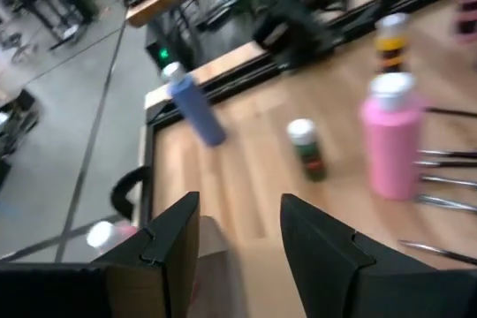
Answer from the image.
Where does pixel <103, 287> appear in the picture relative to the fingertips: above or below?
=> Below
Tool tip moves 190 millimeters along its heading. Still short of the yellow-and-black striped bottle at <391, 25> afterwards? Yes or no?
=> Yes
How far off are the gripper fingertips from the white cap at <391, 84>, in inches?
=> Roughly 8.3 inches
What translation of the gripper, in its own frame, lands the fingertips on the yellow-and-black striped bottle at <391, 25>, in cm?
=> Right 23.1 centimeters, up 9.9 centimeters, forward 33.4 centimeters
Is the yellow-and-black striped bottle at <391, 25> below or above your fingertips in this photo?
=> Above
